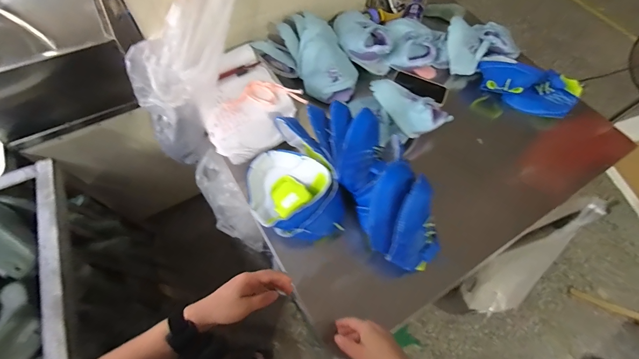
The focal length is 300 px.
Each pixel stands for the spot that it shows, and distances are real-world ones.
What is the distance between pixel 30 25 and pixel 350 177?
4.760ft

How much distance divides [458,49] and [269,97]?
571 millimetres

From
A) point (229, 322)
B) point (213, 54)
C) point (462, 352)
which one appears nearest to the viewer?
point (229, 322)

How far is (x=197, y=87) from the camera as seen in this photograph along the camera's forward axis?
630mm

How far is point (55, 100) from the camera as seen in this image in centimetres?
93.6

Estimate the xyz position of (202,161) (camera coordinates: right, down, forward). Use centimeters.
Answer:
(-41.6, -6.4, 106.9)

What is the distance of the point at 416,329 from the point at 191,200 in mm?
1200

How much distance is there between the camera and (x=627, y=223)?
1607 millimetres

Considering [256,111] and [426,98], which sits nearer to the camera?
[256,111]

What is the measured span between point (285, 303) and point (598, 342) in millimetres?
1401

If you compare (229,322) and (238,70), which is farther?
(238,70)

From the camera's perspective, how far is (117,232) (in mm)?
830

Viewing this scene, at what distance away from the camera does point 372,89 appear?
30.14 inches

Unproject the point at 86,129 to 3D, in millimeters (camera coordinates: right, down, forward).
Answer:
(-712, -152, 919)

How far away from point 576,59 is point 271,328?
8.437 ft

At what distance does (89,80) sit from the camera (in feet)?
3.371

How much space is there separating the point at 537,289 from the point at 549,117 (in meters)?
0.953

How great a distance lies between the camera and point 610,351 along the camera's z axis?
1.317 m

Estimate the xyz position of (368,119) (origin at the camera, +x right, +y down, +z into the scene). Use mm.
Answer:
(108, -134, 667)

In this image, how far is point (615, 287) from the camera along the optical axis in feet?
4.608

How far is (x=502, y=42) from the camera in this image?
0.939 metres

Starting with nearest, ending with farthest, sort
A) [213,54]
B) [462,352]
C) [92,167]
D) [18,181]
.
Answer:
[213,54]
[18,181]
[92,167]
[462,352]

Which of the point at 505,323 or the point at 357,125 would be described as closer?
the point at 357,125
